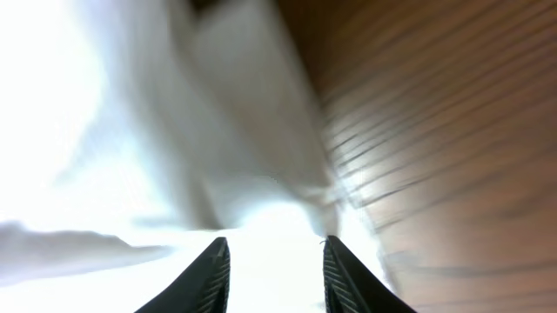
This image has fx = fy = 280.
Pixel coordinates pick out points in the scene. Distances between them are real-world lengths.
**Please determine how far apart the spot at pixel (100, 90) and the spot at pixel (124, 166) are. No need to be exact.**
As the crow flies, the spot at pixel (100, 90) to the spot at pixel (124, 166) is 0.03 m.

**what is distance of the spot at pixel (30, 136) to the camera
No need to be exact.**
From the viewpoint of this photo, the spot at pixel (30, 136) is 0.11 m away.

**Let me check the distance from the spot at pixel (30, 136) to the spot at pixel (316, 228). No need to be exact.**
Going straight from the spot at pixel (30, 136) to the spot at pixel (316, 228) covers 0.12 m.

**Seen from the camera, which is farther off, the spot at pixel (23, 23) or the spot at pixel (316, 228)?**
Of the spot at pixel (23, 23) and the spot at pixel (316, 228), the one sitting further away is the spot at pixel (316, 228).

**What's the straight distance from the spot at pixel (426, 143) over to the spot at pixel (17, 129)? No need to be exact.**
The spot at pixel (426, 143) and the spot at pixel (17, 129) sit about 0.15 m from each other.

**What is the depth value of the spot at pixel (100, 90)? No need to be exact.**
Relative to the camera, the spot at pixel (100, 90) sits at a depth of 0.10 m.

